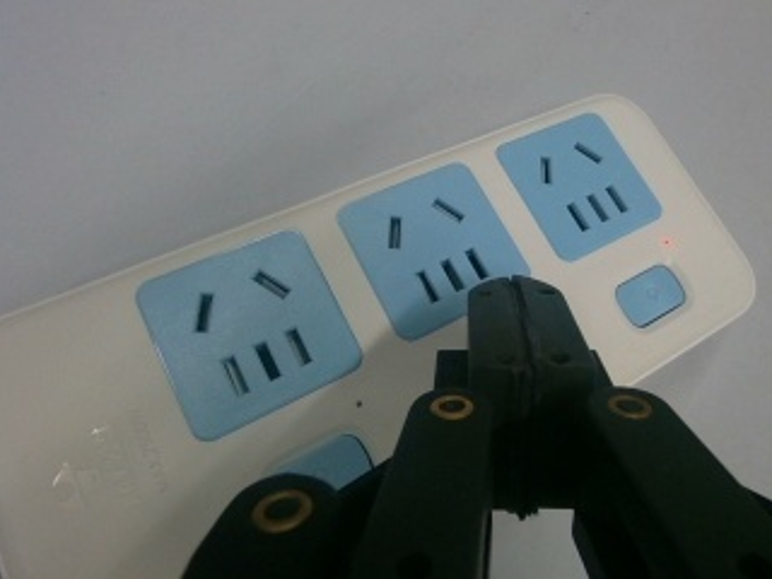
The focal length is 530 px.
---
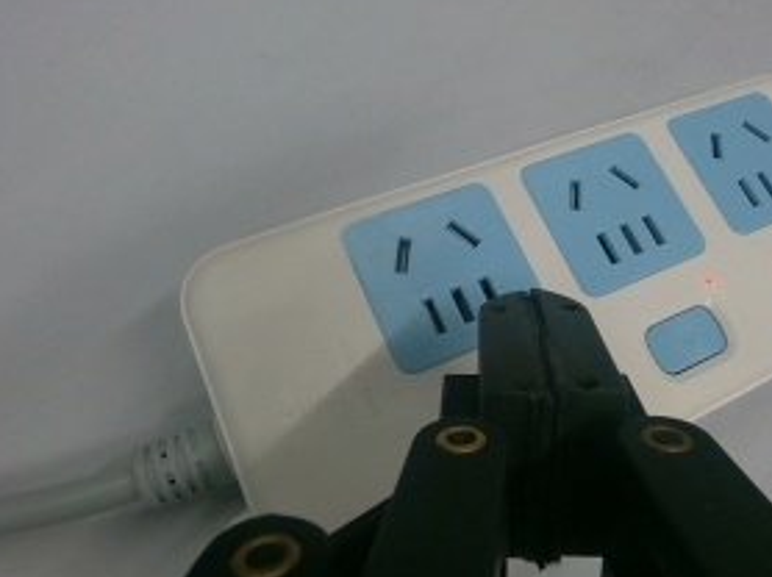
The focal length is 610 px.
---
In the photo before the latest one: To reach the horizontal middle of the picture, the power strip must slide right.
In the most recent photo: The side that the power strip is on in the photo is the right.
